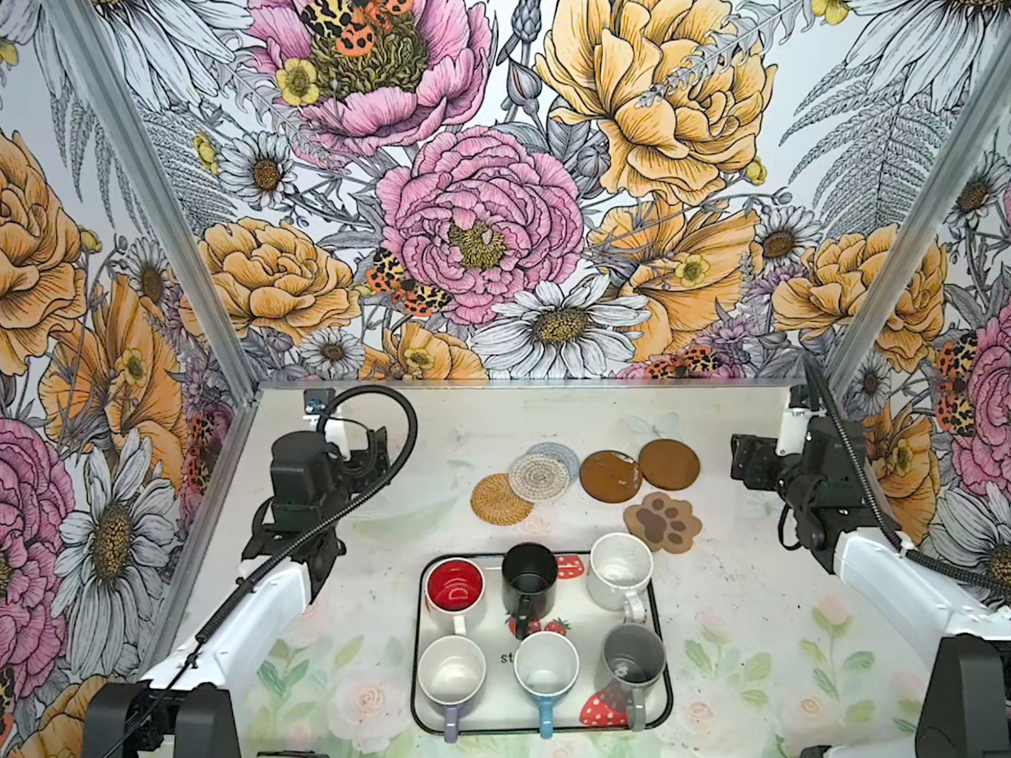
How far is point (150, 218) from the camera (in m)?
0.963
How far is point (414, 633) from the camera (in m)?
0.897
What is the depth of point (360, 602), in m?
0.933
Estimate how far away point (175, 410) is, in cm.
103.5
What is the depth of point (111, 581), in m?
0.865
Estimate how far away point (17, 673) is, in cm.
70.0
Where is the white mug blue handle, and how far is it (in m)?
(546, 668), 0.858 m
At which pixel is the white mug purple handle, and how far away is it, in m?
(452, 669), 0.860 m
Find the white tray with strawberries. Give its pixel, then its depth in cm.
(472, 668), 85.4 cm
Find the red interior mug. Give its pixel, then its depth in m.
(455, 585), 0.932 m
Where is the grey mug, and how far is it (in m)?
(634, 655), 0.852 m
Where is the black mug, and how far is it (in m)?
(529, 571), 0.921 m
